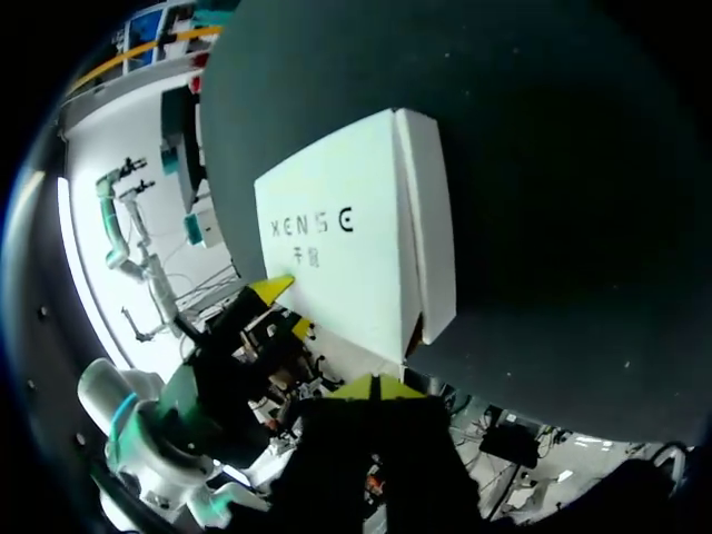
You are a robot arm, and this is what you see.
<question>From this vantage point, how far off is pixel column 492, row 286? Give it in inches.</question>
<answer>Somewhere near 5.6 inches.</answer>
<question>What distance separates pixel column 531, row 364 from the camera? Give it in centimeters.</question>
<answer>It's 14.0 centimeters away.</answer>
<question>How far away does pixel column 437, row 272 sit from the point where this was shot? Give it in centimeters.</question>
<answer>The camera is 13.4 centimeters from pixel column 437, row 272.</answer>
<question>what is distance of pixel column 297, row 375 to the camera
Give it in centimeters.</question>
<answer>269.2 centimeters from the camera.</answer>
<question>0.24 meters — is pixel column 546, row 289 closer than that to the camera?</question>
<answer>Yes</answer>
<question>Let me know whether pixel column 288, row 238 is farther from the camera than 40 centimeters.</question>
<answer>No</answer>
